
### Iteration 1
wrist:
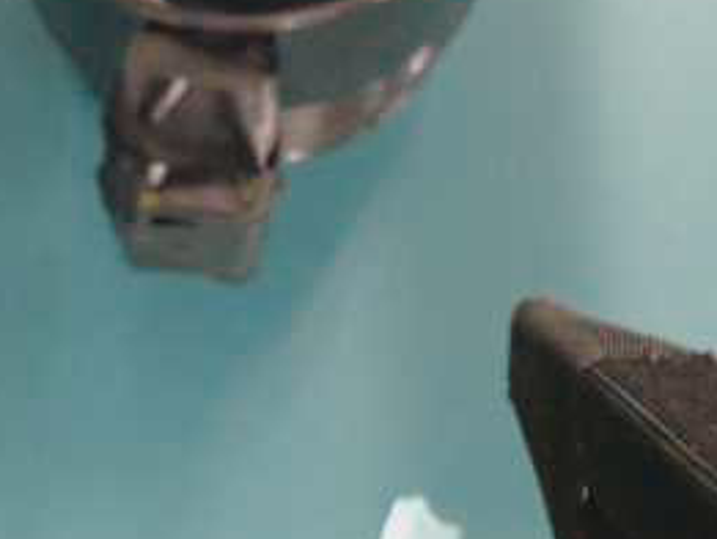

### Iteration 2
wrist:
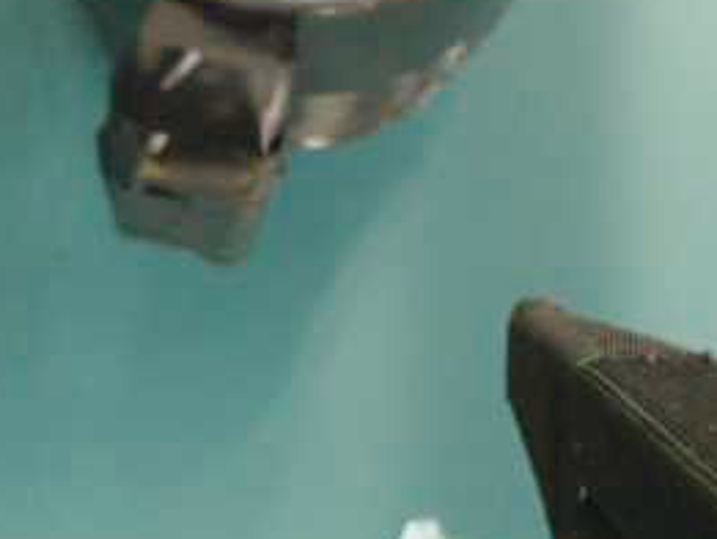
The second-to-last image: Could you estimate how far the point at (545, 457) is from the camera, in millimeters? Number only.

158

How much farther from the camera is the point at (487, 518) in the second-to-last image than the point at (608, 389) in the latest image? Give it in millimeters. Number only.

121

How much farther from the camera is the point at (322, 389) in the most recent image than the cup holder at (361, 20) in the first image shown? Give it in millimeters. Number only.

47

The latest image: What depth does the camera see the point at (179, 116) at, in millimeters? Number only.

194

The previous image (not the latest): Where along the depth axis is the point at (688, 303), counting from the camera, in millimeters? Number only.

268

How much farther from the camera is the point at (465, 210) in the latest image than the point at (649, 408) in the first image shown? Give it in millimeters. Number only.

134

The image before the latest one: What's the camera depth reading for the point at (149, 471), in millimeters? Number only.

259

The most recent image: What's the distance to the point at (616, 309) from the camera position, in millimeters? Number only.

263

